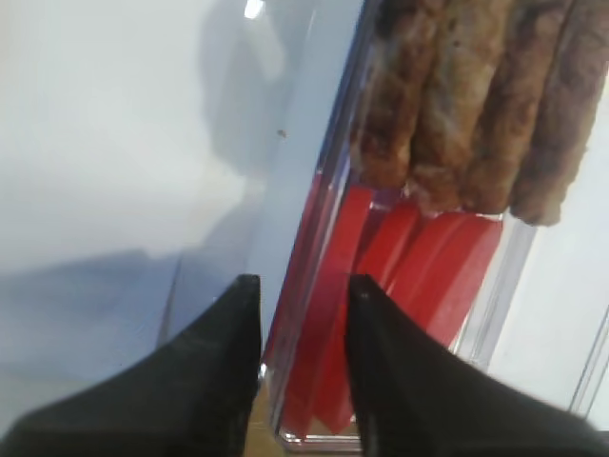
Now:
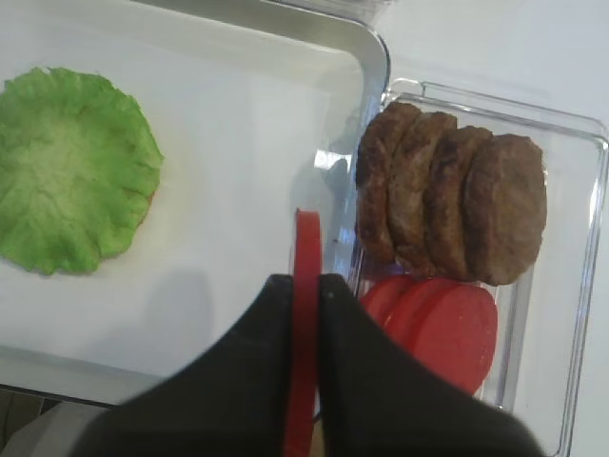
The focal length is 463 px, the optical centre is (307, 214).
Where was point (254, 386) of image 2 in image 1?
on the gripper
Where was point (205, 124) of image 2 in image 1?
out of view
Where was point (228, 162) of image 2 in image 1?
out of view
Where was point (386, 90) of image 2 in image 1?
out of view
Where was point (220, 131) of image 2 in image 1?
out of view
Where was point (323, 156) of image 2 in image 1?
out of view
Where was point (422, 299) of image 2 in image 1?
[436, 253]
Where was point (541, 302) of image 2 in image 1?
[548, 231]
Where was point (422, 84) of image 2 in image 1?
out of view
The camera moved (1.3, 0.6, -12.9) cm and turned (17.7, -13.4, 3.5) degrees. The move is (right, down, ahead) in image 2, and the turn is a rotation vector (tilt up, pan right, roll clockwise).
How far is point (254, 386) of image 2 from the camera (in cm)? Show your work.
Same point in image 1: it moves with the camera, so can't triangulate
Estimated depth ~ 6.7 cm
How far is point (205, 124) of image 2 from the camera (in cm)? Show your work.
Same point in image 1: out of view, so can't triangulate
Estimated depth ~ 30.1 cm
